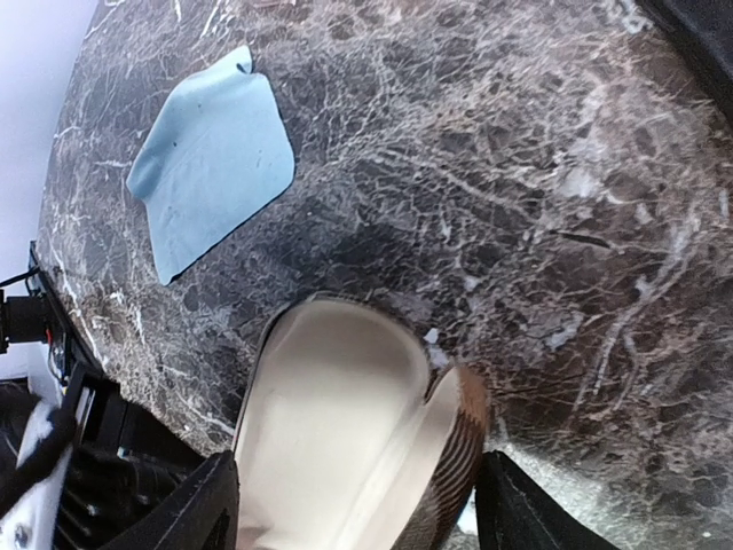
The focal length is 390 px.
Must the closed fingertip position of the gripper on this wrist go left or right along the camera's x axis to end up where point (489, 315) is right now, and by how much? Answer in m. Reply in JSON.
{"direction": "right", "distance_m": 0.047}

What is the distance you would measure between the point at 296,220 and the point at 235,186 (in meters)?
0.05

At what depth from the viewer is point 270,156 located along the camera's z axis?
18.9 cm

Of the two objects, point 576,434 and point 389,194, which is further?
point 389,194

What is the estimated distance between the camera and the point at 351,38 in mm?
164

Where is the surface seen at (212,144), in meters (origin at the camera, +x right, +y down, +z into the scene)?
(-0.085, -0.078, 0.215)

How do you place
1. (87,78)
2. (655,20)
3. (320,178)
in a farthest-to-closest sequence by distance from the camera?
(87,78), (320,178), (655,20)

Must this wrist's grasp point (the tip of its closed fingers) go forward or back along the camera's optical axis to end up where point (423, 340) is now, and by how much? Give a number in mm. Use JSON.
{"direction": "forward", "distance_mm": 52}

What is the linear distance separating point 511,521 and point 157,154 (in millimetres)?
279

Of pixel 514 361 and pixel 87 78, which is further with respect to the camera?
pixel 87 78

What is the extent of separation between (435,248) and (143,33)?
0.36 meters

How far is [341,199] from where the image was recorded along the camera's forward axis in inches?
6.53

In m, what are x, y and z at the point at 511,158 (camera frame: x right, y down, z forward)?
(0.055, -0.041, 0.127)

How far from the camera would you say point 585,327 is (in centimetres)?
11.3

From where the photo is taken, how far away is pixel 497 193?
0.13 meters

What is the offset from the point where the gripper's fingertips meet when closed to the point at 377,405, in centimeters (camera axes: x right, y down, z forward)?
(0.9, 0.1, 6.1)

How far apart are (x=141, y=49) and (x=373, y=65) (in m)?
0.28

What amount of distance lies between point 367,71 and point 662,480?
0.659 ft

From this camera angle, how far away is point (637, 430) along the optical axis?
101 millimetres

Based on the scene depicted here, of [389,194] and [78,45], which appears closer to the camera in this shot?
[389,194]

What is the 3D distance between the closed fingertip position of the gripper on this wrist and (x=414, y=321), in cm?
6.8

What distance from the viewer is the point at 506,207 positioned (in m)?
0.13

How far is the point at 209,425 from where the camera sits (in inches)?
8.63

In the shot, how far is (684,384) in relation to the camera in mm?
93

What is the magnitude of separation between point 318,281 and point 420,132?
0.08 meters

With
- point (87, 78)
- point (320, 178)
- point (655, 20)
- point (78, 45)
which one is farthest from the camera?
point (78, 45)

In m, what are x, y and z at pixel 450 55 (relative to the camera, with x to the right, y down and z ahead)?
(0.038, -0.088, 0.138)
